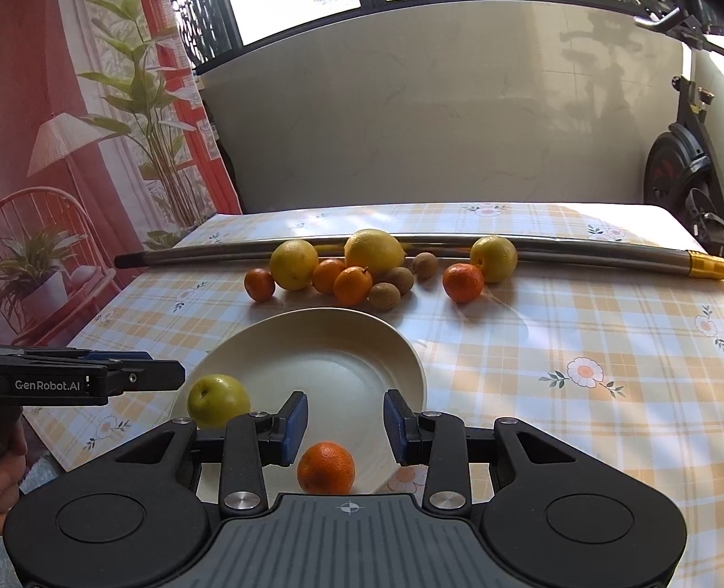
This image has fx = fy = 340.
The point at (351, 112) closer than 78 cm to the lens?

No

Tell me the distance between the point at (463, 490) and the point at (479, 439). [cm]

~2.7 cm

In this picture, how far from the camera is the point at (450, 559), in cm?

~4.0 cm

